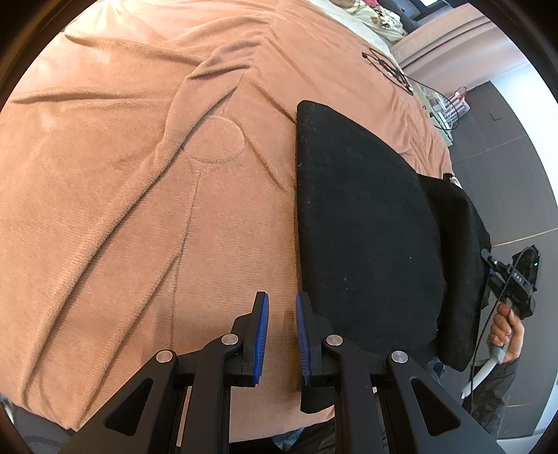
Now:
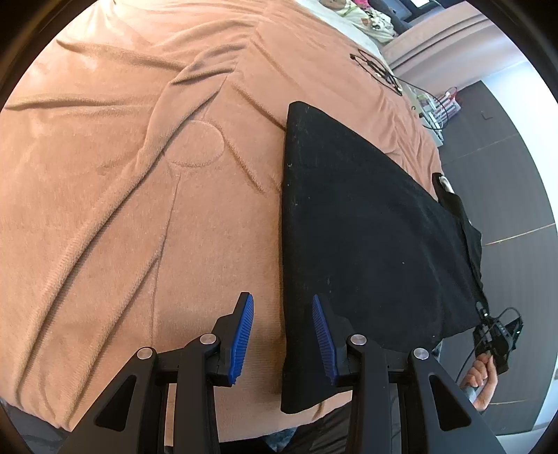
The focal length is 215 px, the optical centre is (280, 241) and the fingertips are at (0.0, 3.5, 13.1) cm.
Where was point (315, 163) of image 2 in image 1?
[326, 163]
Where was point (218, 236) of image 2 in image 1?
[241, 235]
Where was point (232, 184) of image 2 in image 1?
[253, 182]
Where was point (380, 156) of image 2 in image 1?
[391, 156]
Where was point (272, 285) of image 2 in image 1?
[294, 285]
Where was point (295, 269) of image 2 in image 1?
[312, 269]
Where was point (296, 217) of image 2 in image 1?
[310, 216]
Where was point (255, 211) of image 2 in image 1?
[277, 210]
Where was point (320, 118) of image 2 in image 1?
[329, 117]
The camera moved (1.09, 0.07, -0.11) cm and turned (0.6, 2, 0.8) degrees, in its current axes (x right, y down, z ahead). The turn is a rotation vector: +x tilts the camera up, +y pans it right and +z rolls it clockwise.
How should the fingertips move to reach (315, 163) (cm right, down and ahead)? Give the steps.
In image 1: (326, 163)
Lens distortion: too large to triangulate
Estimated depth ~ 18.7 cm
Right of the camera ~ 3.3 cm
Down from the camera ~ -7.1 cm
Offset = (right, down, depth) - fingertips = (3.3, -7.1, 18.7) - (0.0, 3.5, 13.1) = (3.3, -10.6, 5.6) cm
Between the fingers? no
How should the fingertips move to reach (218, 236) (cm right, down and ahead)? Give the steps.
In image 1: (241, 235)
Lens distortion: too large to triangulate
Estimated depth ~ 14.1 cm
Right of the camera = (x - centre x) * depth / focal length = (218 - 280) * 14.1 / 215 = -4.1 cm
Down from the camera = (y - centre y) * depth / focal length = (236 - 241) * 14.1 / 215 = -0.3 cm
Offset = (right, down, depth) - fingertips = (-4.1, -0.3, 14.1) - (0.0, 3.5, 13.1) = (-4.1, -3.8, 1.0) cm
Between the fingers? no
